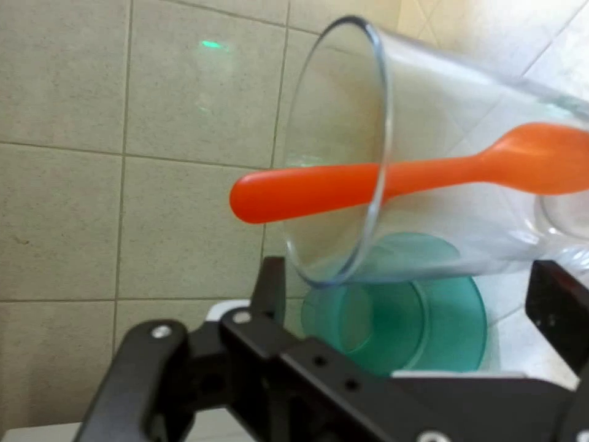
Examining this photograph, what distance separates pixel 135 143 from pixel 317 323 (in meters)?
0.19

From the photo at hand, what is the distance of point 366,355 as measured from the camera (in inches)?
14.23

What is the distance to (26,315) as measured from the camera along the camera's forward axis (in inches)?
13.04

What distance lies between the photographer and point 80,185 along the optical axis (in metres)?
0.32

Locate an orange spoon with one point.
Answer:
(548,159)

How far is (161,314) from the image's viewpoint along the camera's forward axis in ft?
1.19

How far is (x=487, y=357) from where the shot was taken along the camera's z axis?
0.25 metres

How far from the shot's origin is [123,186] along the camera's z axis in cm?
33.3

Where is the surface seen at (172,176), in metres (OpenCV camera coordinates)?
(-0.091, -0.033, 0.341)

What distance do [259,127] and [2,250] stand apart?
0.20 m

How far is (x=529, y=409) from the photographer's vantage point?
84mm

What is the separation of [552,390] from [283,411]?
0.184ft

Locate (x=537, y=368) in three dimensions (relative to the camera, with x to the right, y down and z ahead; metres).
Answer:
(0.122, 0.075, 0.221)

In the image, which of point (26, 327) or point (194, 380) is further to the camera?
point (26, 327)

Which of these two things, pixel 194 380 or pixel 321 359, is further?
pixel 194 380

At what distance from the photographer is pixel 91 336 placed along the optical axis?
348mm

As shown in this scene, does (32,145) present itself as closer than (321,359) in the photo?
No

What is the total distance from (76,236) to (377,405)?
12.04 inches
